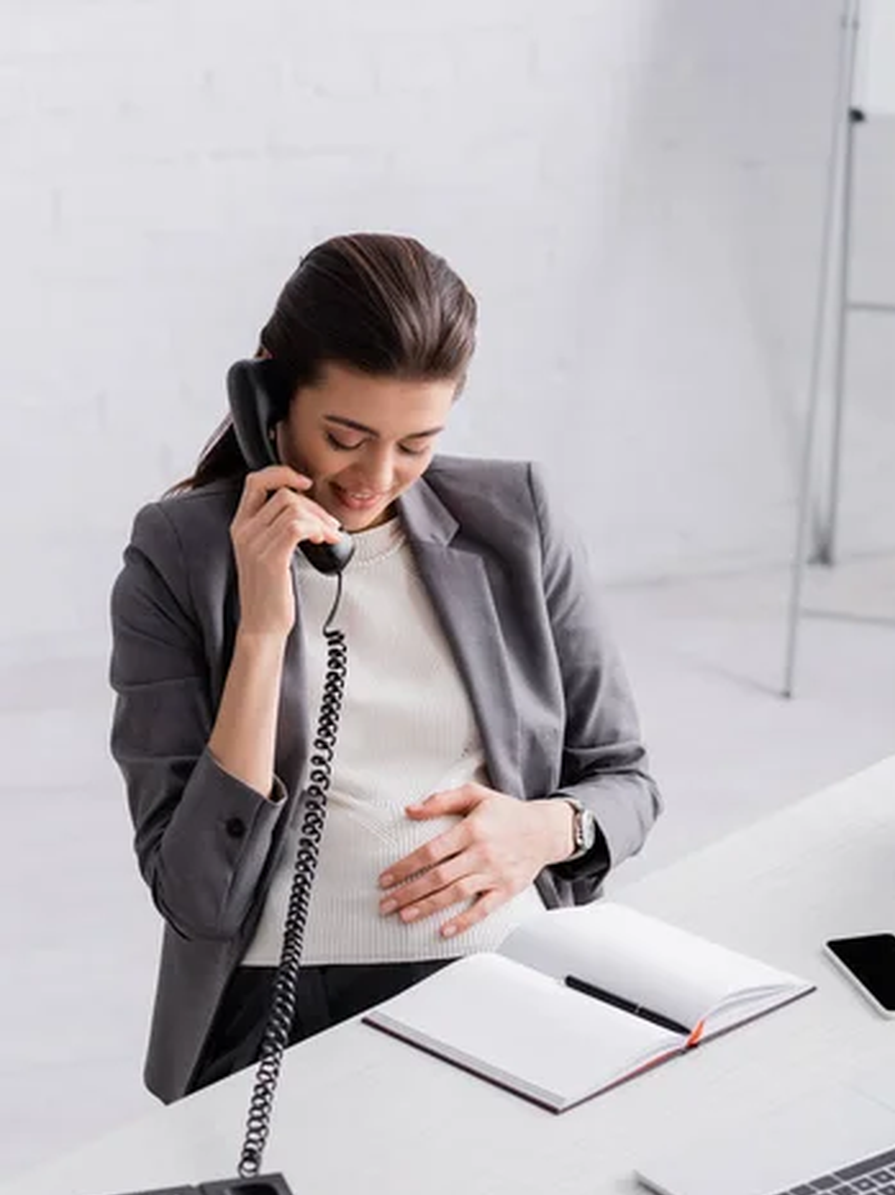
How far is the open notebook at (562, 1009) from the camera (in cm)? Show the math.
Opposite edges: (367, 1023), (810, 987)
True size ≈ 39.6 cm
Size in pixels = sqrt((810 - 367)^2 + (1023 - 987)^2) = 444 px
Focal length ≈ 3180 px
Distance = focal length * true size / size in pixels = 3180 * 39.6 / 444 = 283.6 cm
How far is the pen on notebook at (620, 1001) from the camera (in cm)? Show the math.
Opposite edges: (564, 979), (689, 1032)
True size ≈ 12.2 cm
Size in pixels = sqrt((689 - 564)^2 + (1032 - 979)^2) = 136 px
Distance = focal length * true size / size in pixels = 3180 * 12.2 / 136 = 285.3 cm
